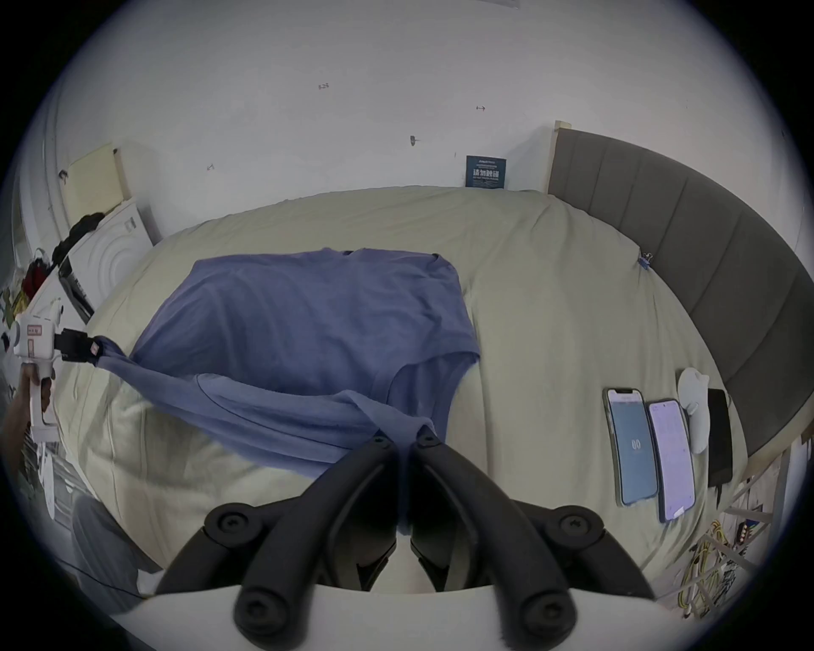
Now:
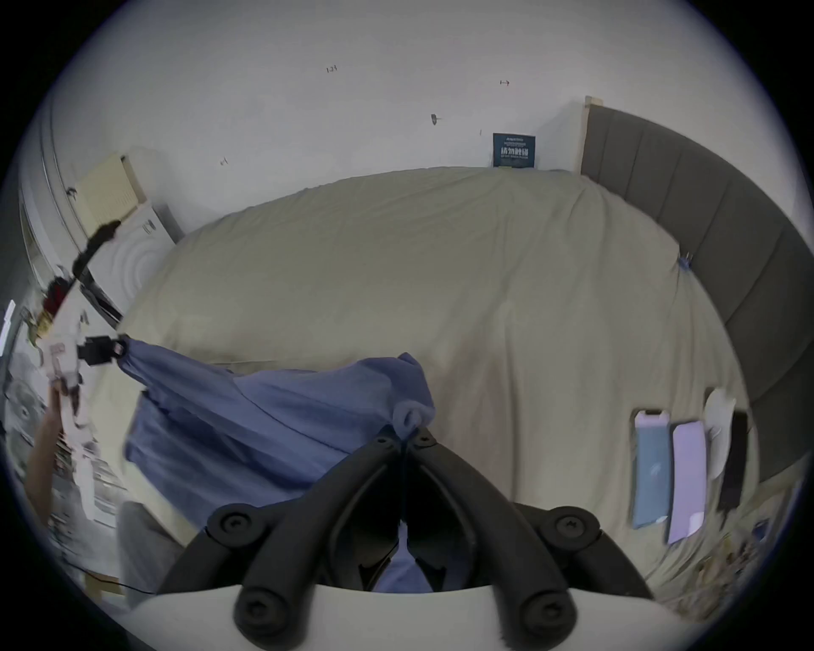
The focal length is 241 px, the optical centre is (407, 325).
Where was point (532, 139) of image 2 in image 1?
[503, 161]
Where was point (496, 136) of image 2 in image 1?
[469, 159]
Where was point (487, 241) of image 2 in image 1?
[455, 245]
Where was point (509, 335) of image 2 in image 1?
[476, 321]
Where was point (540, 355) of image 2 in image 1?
[507, 338]
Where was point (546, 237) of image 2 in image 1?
[511, 242]
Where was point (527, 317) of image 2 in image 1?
[492, 306]
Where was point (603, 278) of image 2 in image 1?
[566, 275]
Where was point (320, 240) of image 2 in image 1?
[297, 242]
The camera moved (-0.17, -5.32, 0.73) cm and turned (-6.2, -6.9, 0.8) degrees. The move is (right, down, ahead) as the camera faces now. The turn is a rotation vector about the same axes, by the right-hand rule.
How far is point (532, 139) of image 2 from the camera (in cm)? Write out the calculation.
Same point in image 1: (503, 161)
Lens distortion: too large to triangulate
Estimated depth ≈ 68.5 cm
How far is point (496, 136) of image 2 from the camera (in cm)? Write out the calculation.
Same point in image 1: (469, 159)
Lens distortion: too large to triangulate
Estimated depth ≈ 71.0 cm
